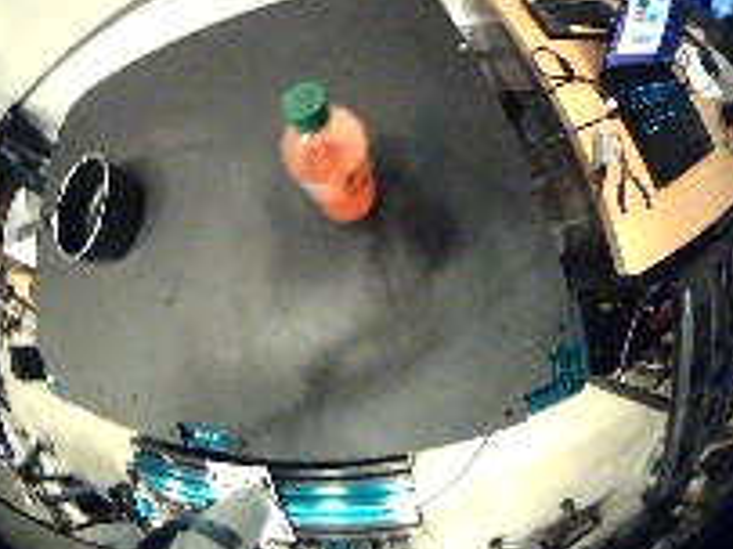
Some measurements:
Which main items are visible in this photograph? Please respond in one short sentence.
A capped bottle, a black round container, a dark grey table and a wooden desk with a laptop are visible.
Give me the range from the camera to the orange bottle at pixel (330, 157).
189 millimetres.
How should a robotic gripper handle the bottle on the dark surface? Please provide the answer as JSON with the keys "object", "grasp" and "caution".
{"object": "bottle", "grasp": "close the gripper around the sides of the body", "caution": "use moderate force and keep it upright to avoid crushing or spilling"}
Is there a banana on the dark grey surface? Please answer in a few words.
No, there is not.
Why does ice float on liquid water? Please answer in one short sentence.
Ice floats because it is less dense than liquid water.
